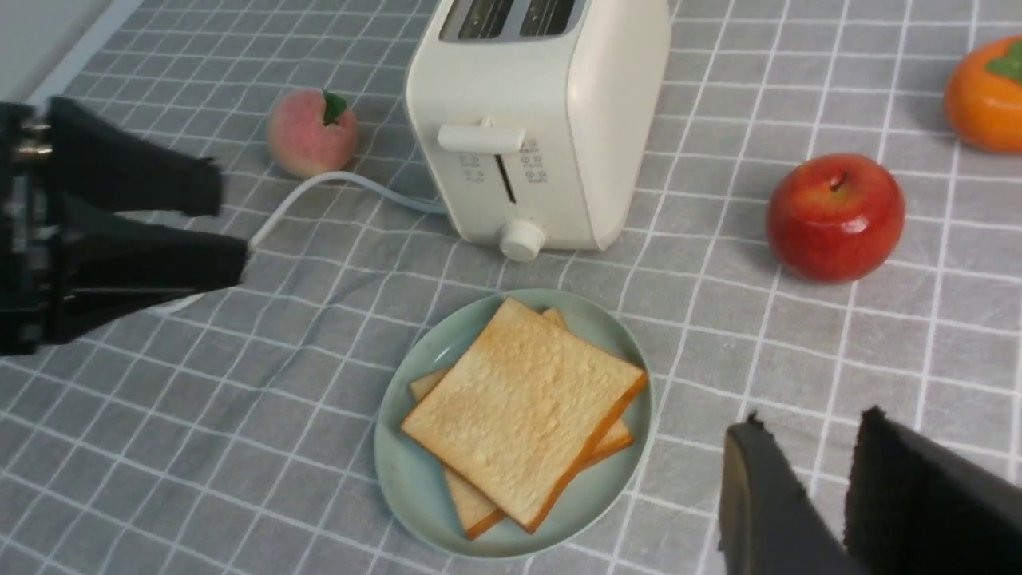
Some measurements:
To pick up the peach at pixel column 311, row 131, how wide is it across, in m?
0.079 m
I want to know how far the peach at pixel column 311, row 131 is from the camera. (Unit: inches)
24.6 in
